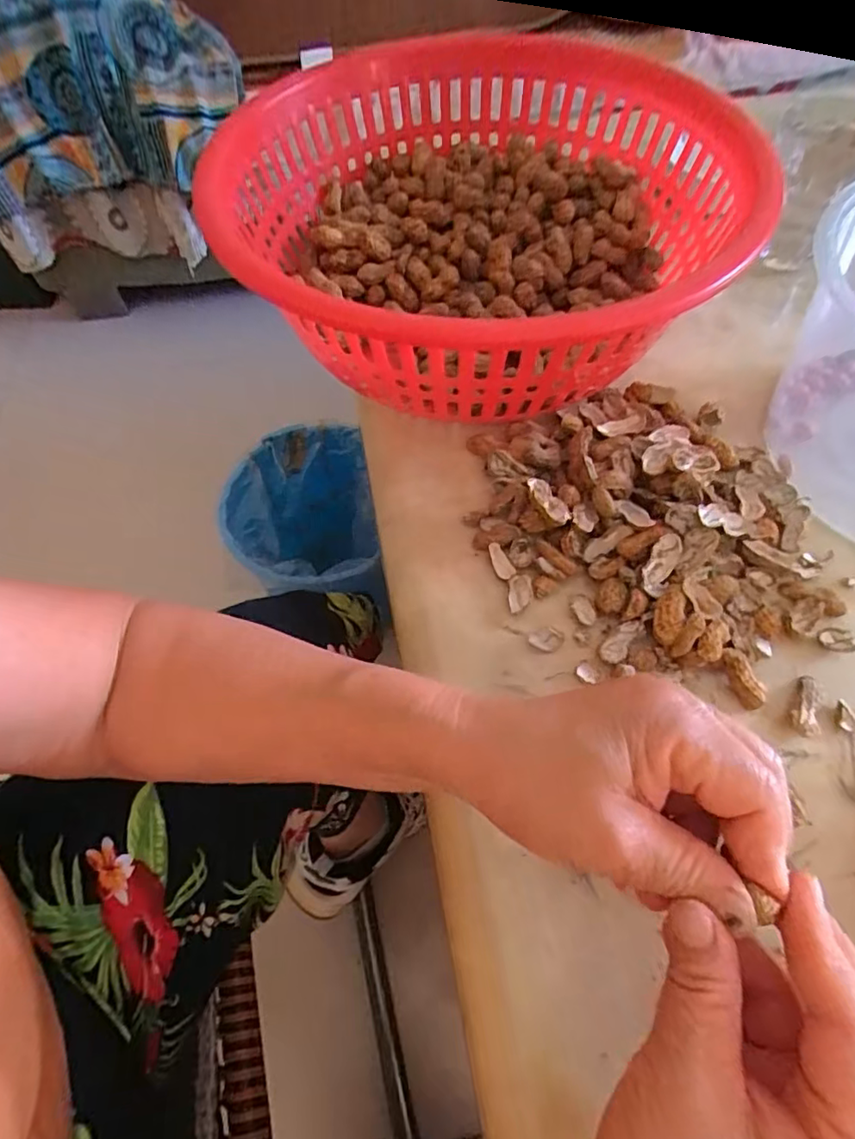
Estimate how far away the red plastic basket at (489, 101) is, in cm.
38.9
